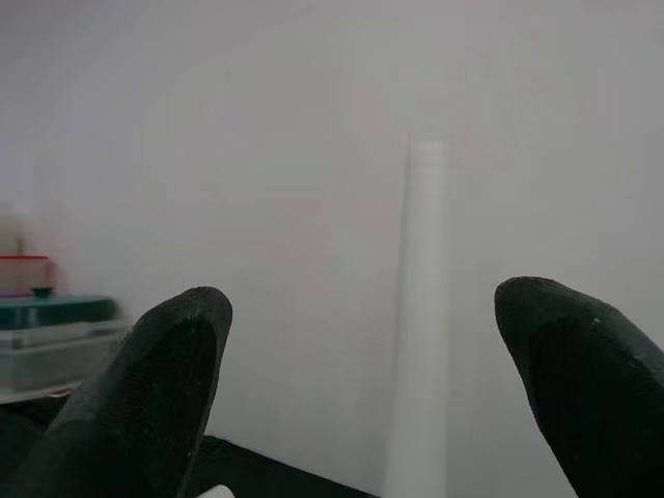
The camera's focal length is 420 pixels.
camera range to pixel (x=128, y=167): 0.872 m
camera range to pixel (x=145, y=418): 0.063 m
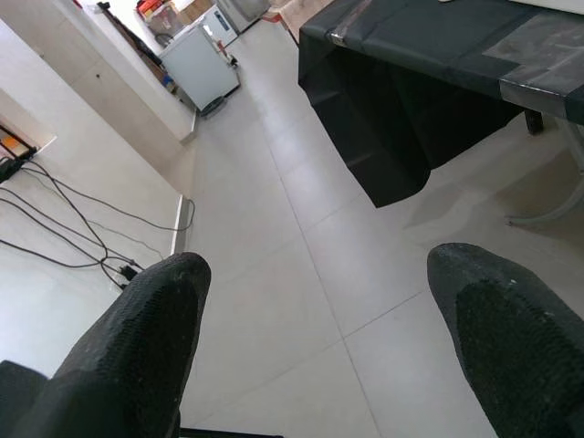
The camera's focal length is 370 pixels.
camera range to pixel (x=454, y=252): 0.091 m
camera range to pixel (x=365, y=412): 0.876 m
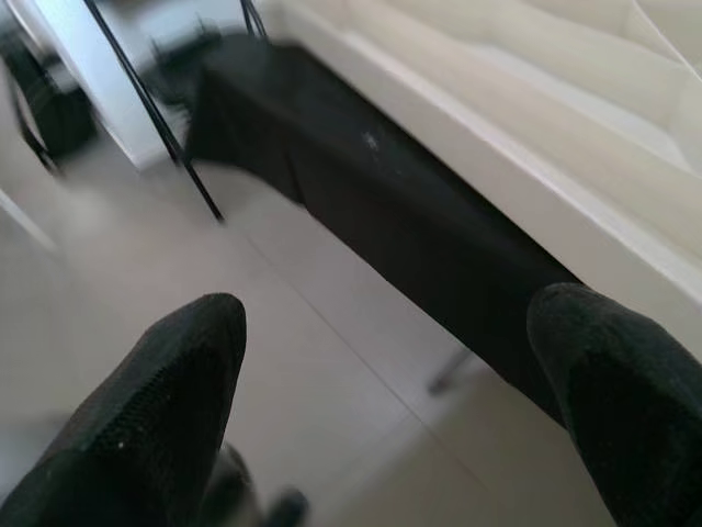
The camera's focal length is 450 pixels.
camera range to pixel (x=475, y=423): 0.828 m
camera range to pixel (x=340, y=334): 0.961 m
